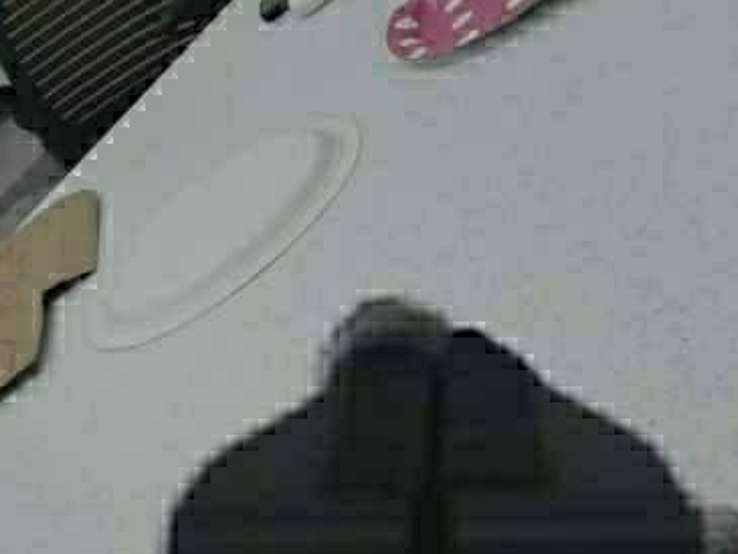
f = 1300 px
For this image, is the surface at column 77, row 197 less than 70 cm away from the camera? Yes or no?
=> no
